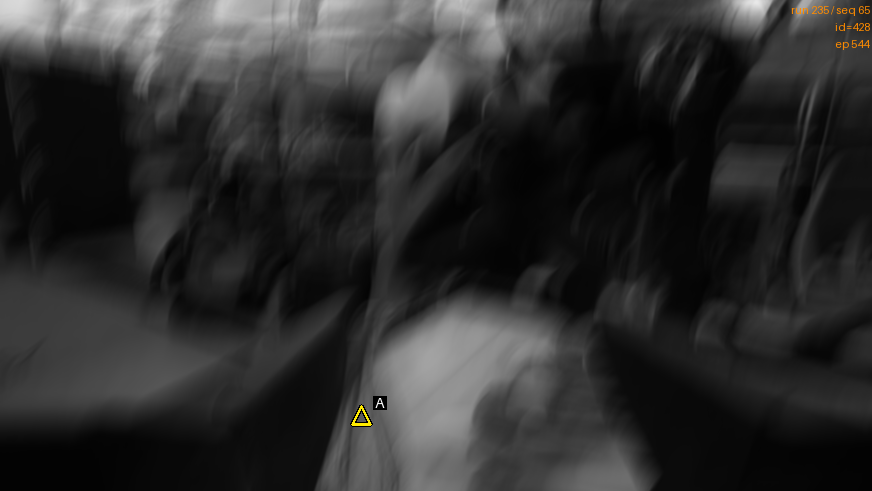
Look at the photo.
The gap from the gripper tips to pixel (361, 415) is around 10.1 inches.
